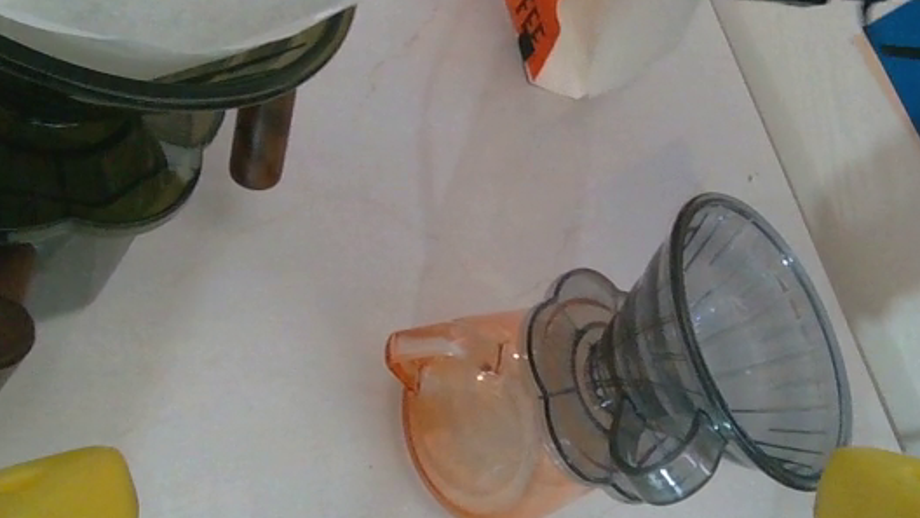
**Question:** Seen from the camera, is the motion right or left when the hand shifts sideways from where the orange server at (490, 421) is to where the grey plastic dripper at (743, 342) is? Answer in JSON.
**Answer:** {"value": "right"}

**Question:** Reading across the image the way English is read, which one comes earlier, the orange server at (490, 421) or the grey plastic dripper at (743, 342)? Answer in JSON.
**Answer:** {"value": "the orange server"}

